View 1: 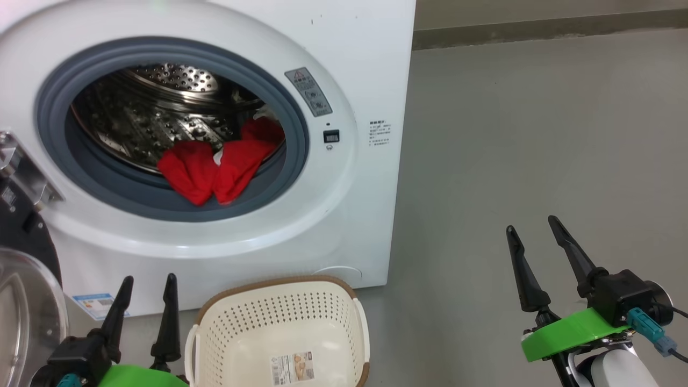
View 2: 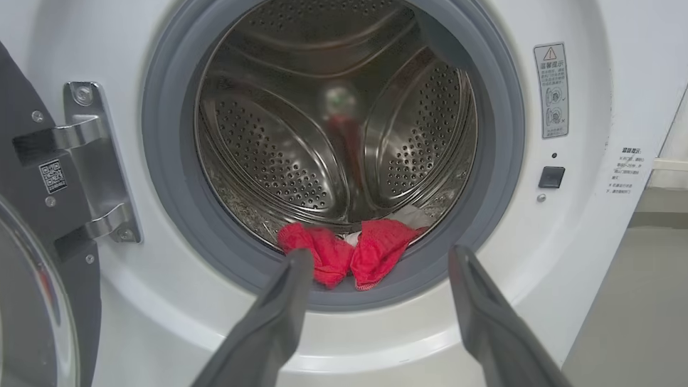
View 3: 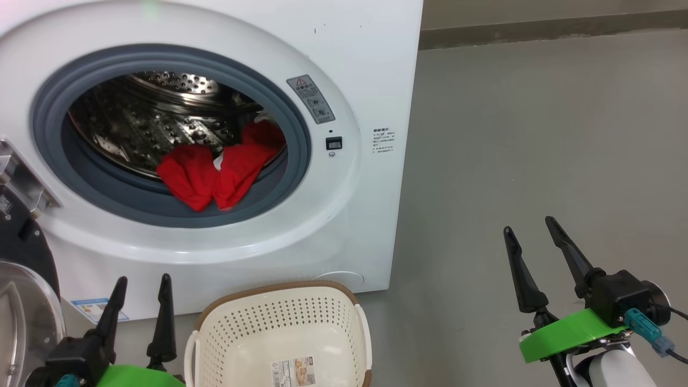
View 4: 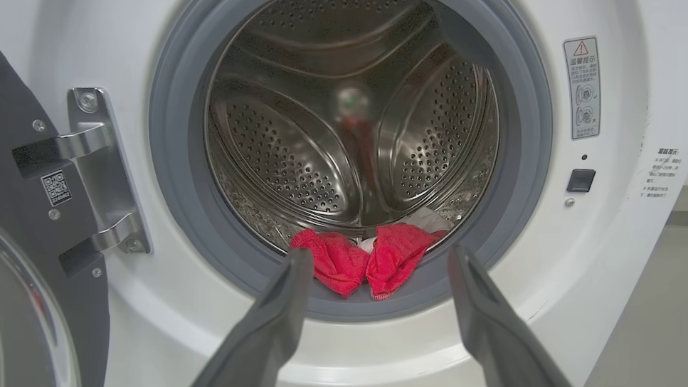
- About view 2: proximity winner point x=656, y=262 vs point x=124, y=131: Point x=124, y=131
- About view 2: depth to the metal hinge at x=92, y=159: 12 inches
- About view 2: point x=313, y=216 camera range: 29 inches
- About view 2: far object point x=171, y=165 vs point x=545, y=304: Point x=545, y=304
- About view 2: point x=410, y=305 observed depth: 15 inches
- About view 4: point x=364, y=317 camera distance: 14 inches
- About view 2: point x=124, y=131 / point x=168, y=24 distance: 4 inches
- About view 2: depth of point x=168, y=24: 11 inches
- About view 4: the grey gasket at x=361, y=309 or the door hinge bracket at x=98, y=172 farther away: The grey gasket
